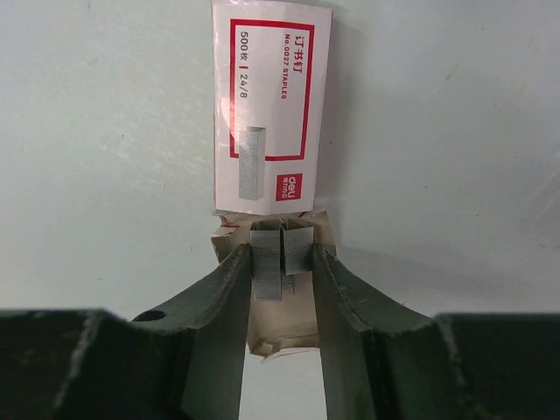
[request] How far off is the staples at 267,262 from whoever took this picture, in inches? Return JSON.
[reply] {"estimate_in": 5.8}
[request] How far off is the spot at pixel 498,407 from whoever took this picture, in inches? Return JSON.
[reply] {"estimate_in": 1.1}
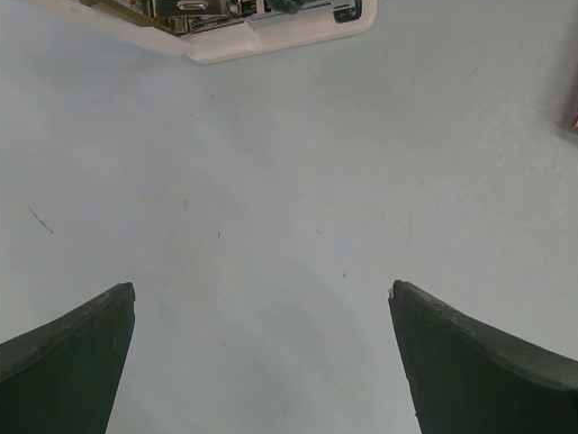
[request] How far off is the stapler at 240,43 from whoever took this picture, in inches? Return JSON.
[reply] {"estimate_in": 9.0}
[request] How far off is the spot at pixel 274,312 from whoever took this picture, in inches? Return JSON.
[reply] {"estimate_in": 9.4}
